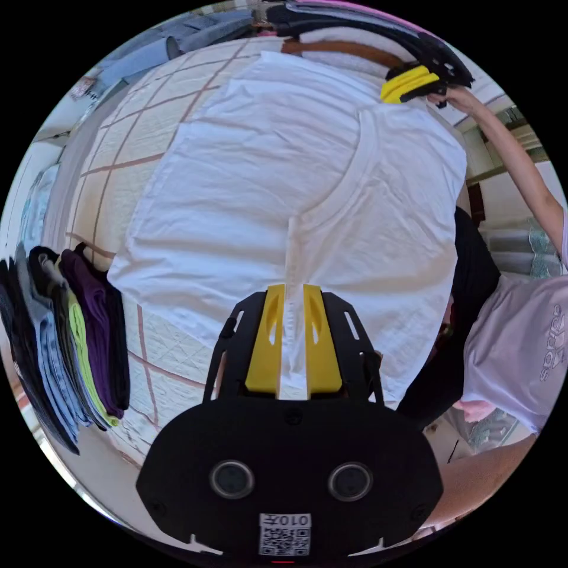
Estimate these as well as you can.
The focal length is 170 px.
Q1. Work out how far pixel (275,280) is from the camera's viewpoint. Report lengths in centimetres. Format: JSON
A1. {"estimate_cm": 23.9}

Q2. Depth of pixel (306,253) from the viewer (centimetres)? Format: JSON
A2. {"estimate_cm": 23.0}

Q3. Camera distance of pixel (393,350) (centimetres)? Format: JSON
A3. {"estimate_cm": 25.0}

Q4. How much distance lies between pixel (306,253) and pixel (275,280), point to point (centimetres)? Format: JSON
A4. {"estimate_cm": 5.8}

